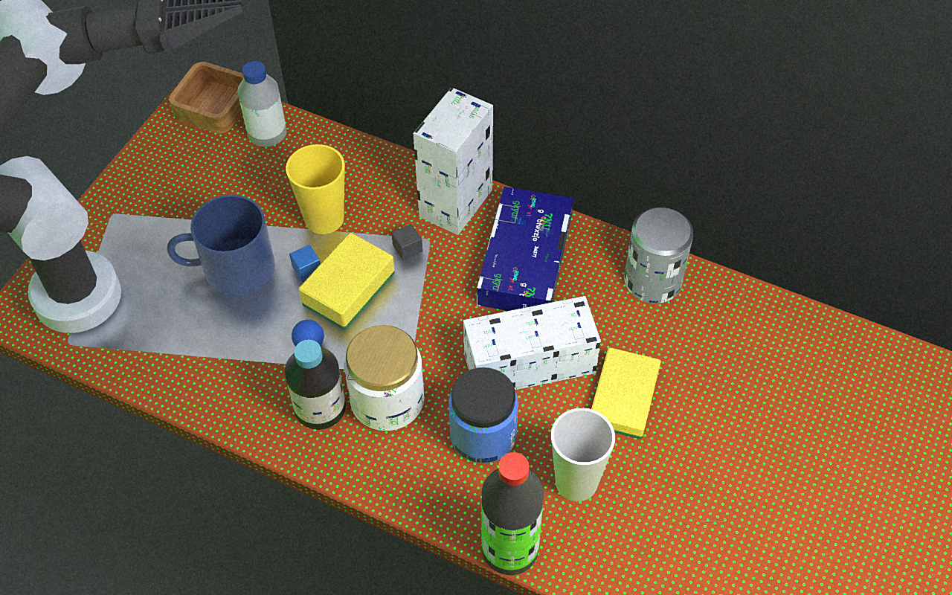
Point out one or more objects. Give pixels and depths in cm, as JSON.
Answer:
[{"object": "box", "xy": [454, 160], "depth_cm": 150.7}, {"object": "can", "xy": [657, 254], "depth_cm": 147.8}]

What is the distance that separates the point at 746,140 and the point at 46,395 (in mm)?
1477

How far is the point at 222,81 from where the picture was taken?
1777mm

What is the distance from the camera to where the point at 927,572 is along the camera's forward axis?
1.362 meters

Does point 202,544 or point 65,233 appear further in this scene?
point 202,544

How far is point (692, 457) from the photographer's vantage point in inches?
56.81

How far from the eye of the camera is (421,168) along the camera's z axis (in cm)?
155.8

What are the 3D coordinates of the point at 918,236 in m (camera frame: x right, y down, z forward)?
(0.613, -0.085, 1.711)

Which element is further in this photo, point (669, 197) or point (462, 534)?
point (669, 197)

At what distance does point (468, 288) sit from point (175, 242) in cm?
37.0

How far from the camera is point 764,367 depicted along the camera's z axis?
1.512 meters

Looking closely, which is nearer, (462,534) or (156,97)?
(462,534)

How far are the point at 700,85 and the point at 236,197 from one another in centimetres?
64.0

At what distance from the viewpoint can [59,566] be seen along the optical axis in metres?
2.237

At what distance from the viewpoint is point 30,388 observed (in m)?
2.448

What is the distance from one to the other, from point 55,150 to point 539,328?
1.732m

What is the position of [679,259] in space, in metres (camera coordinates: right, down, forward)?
(0.245, -0.046, 1.492)

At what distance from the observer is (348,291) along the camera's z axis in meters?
1.533
